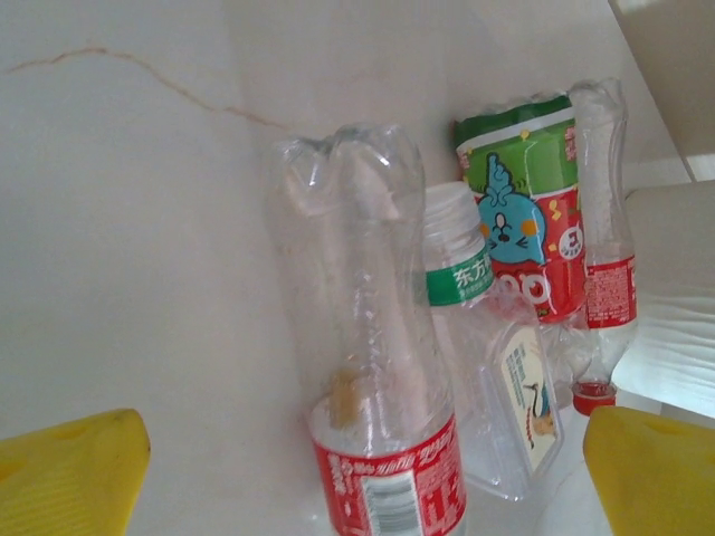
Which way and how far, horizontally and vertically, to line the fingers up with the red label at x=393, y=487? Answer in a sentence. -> Along its own axes, the gripper should go toward the red label at x=393, y=487 by 11 mm right and 71 mm down.
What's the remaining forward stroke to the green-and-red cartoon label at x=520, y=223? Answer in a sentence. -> The gripper's remaining advance to be level with the green-and-red cartoon label at x=520, y=223 is 148 mm.
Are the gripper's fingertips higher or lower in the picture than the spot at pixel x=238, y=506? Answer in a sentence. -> In the picture, the gripper's fingertips appear higher than the spot at pixel x=238, y=506.
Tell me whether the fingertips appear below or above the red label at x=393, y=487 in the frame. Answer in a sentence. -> The fingertips appear above the red label at x=393, y=487 in the frame.
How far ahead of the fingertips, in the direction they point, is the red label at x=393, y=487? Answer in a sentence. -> The axial distance from the jaws to the red label at x=393, y=487 is 41 mm.
